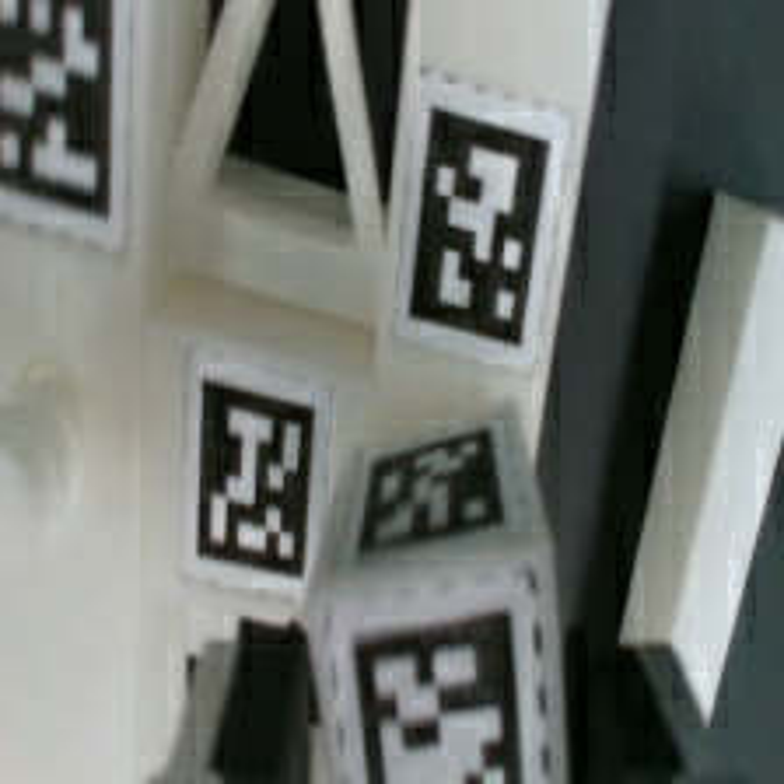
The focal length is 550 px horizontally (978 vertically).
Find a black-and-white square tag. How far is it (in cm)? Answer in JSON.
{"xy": [484, 173], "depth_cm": 9.1}
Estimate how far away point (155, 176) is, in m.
0.101
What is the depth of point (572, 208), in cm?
9.2
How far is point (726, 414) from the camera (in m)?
0.173
